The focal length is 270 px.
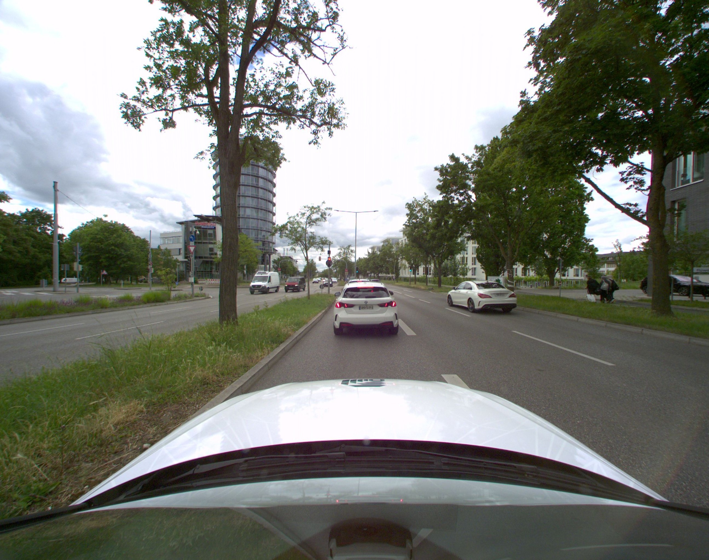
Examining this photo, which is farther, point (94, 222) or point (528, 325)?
point (94, 222)

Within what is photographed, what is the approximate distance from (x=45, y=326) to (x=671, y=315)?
2149 cm

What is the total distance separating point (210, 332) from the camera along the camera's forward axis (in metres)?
5.42

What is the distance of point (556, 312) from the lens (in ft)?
33.6

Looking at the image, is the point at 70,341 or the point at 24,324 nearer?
the point at 70,341

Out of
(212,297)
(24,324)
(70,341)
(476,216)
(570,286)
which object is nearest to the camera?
(70,341)

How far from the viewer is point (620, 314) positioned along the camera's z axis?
8.60 m

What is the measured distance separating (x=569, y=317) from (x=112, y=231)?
217 ft

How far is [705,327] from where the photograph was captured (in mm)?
6342

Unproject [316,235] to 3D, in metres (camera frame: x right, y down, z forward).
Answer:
(-2.68, -2.59, 16.36)

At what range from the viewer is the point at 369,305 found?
6942mm

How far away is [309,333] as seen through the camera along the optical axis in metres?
7.61

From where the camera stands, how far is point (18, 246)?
43599 mm

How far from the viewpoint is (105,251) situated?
46777 mm

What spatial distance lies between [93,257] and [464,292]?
61444mm

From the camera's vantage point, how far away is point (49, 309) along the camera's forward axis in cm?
1196

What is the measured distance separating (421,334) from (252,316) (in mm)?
5652

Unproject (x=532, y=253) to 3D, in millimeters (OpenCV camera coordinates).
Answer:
(21201, -2969, 32504)

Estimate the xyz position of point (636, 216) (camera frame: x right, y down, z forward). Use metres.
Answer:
(8.99, -1.98, 8.60)

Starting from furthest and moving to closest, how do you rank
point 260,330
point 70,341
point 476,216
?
point 476,216, point 70,341, point 260,330

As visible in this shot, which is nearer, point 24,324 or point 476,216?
point 24,324

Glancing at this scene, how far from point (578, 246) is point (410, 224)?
18946 millimetres

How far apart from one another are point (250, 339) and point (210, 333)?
3.26ft
